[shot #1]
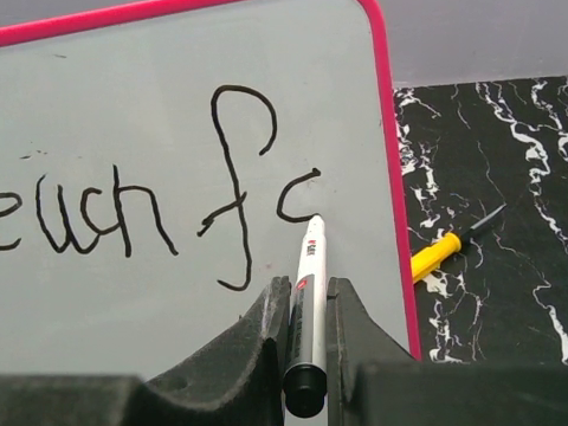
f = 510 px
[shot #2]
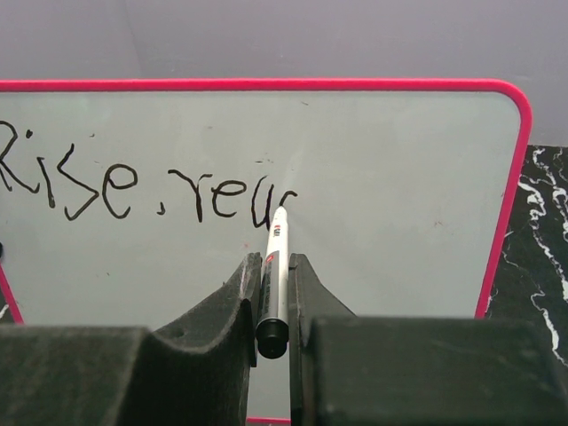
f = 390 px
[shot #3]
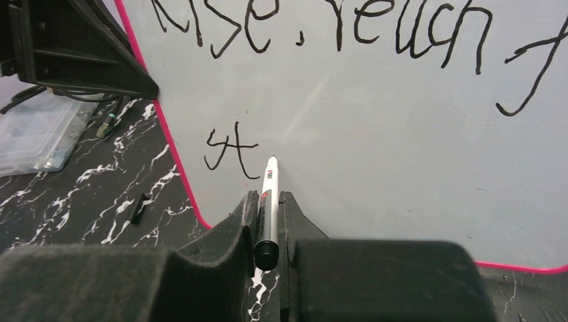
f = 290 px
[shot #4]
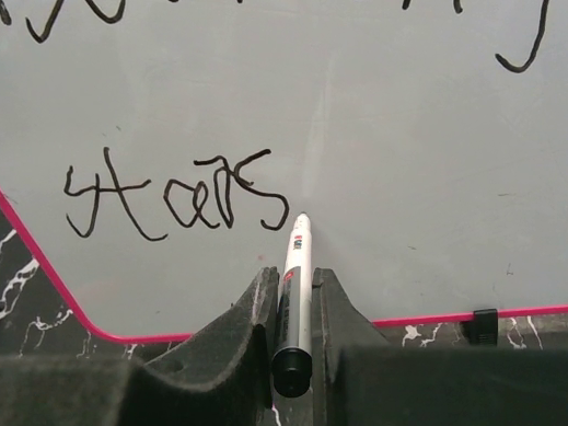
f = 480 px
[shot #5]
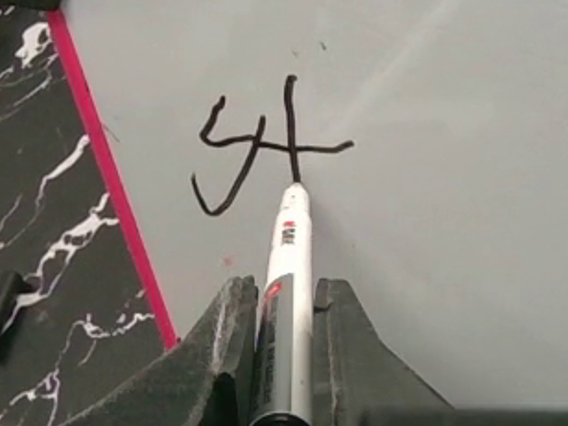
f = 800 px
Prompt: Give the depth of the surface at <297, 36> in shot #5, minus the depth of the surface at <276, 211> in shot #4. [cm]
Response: -3 cm

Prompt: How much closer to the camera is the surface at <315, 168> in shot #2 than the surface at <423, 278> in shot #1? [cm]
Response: 19 cm

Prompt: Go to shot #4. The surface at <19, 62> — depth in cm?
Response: About 21 cm

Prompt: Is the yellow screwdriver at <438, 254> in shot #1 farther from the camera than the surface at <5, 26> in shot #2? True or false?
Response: False

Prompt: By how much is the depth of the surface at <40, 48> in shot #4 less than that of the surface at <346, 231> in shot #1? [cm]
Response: 4 cm

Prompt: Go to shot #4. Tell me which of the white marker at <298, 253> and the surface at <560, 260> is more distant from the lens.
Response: The surface at <560, 260>

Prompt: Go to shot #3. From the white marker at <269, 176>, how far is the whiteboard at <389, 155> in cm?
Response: About 9 cm

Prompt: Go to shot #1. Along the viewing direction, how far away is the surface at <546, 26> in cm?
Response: About 57 cm

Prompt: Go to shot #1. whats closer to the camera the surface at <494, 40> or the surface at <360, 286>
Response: The surface at <360, 286>

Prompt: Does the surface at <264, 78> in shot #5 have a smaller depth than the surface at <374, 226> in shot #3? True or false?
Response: True

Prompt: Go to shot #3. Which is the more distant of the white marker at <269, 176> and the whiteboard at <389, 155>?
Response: The whiteboard

